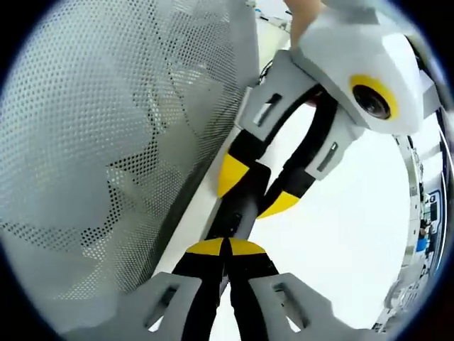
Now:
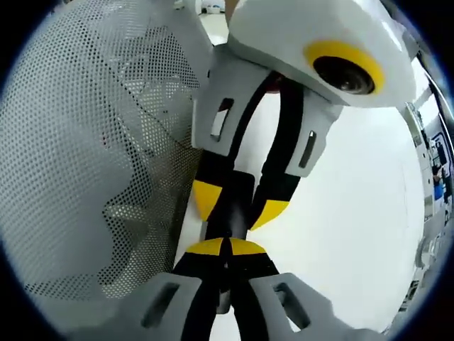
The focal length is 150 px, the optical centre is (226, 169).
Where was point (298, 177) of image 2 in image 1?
[314, 178]
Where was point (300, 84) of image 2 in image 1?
[336, 101]
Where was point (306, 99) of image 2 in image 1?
[337, 115]
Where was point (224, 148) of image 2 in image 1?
[263, 133]
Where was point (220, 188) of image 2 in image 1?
[247, 168]
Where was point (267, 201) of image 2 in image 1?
[282, 192]
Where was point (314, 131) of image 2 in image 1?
[337, 144]
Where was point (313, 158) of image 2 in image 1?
[330, 166]
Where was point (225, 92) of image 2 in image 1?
[278, 89]
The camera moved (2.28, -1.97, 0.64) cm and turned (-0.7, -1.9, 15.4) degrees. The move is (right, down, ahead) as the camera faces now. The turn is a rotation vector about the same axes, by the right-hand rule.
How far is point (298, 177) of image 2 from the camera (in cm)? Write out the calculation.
In image 1: (314, 178)
Lens distortion: too large to triangulate
Depth ≈ 9.8 cm
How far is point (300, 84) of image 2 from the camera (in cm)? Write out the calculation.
In image 1: (336, 101)
Lens distortion: too large to triangulate
Depth ≈ 6.9 cm
